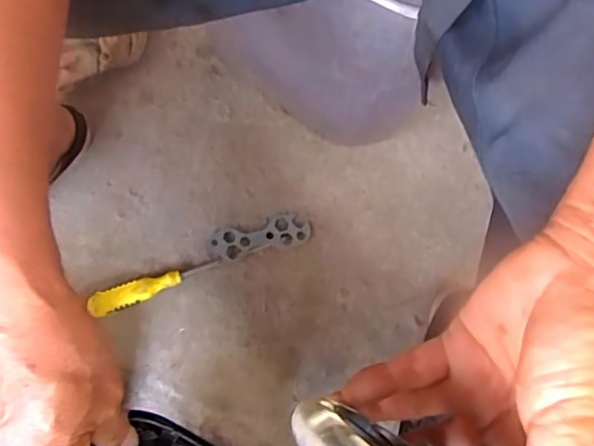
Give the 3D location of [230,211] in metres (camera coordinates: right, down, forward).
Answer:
(-0.082, -0.015, 0.698)

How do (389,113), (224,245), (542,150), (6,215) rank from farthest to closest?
1. (224,245)
2. (389,113)
3. (542,150)
4. (6,215)

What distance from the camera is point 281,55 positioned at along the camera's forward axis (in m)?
0.578

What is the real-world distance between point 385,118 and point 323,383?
1.003ft

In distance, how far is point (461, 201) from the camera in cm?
71.8

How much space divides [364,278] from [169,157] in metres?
0.285

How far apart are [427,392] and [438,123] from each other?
525mm

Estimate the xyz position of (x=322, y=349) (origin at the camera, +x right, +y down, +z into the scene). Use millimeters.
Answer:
(30, 149, 671)

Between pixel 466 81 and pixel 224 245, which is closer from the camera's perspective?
pixel 466 81

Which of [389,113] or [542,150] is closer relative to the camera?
[542,150]

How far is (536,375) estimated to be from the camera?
209 millimetres

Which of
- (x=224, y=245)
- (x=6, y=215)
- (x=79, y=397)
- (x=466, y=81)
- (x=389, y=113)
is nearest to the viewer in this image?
(x=6, y=215)

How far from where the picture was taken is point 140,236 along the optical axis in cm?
68.4

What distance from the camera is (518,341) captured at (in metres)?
0.242

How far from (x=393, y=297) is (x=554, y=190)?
0.424 metres

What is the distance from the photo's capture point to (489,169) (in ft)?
1.012

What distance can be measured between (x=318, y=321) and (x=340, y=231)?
0.111 metres

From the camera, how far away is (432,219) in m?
0.712

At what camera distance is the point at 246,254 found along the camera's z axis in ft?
2.231

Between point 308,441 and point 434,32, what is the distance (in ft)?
0.887

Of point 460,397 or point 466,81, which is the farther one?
point 466,81

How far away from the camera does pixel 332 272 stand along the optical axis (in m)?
0.690

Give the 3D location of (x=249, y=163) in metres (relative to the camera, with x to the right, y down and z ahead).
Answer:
(-0.060, -0.075, 0.714)
